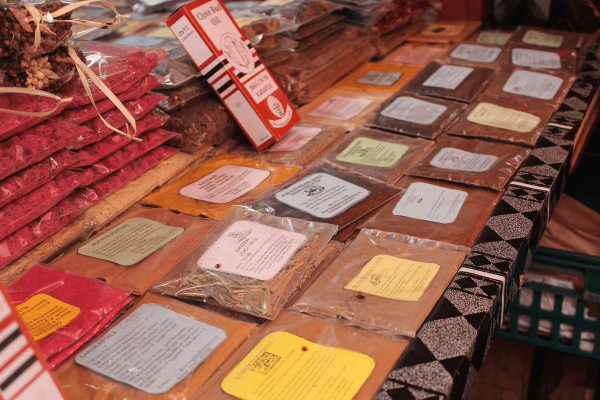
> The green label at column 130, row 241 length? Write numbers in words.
Eight centimetres.
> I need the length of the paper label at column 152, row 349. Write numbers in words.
Nine centimetres.
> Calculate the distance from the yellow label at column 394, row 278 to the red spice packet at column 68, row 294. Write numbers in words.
Twenty-two centimetres.
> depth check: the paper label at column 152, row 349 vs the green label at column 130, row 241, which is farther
The green label.
